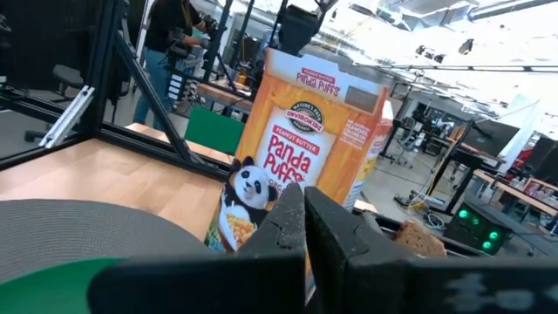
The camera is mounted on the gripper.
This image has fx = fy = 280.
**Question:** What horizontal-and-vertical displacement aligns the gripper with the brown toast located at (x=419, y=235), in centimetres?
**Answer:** right by 14.6, down by 13.7

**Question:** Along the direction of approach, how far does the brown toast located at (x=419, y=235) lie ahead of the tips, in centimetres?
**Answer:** 16.5

